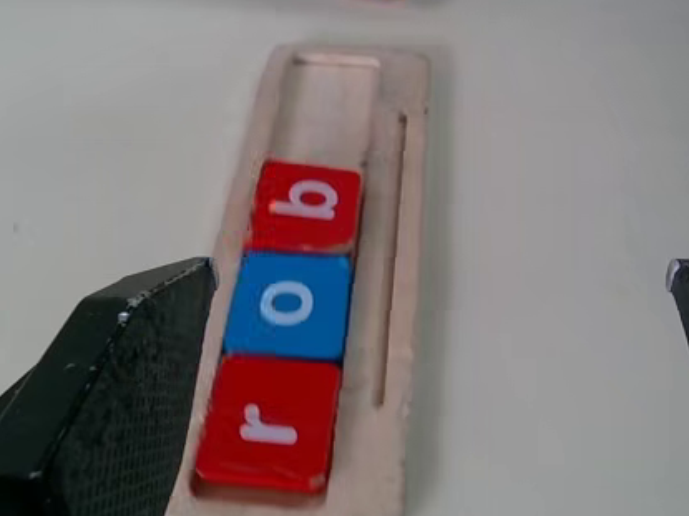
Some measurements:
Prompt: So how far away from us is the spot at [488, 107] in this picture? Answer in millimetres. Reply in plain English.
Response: The distance from the camera to the spot at [488, 107] is 224 mm.

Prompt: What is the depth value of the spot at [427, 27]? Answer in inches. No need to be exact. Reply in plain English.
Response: The z-distance from the camera to the spot at [427, 27] is 10 in.

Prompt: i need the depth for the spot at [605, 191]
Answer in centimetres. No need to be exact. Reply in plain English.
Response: The spot at [605, 191] sits 21 cm from the camera.

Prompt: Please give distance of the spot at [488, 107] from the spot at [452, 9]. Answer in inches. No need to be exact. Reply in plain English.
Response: Measured in 3D, the distance from the spot at [488, 107] to the spot at [452, 9] is 2 in.

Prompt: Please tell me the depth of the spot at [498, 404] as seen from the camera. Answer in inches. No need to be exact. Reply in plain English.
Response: The spot at [498, 404] sits 7 in from the camera.

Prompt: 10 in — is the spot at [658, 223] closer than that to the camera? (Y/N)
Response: Y.

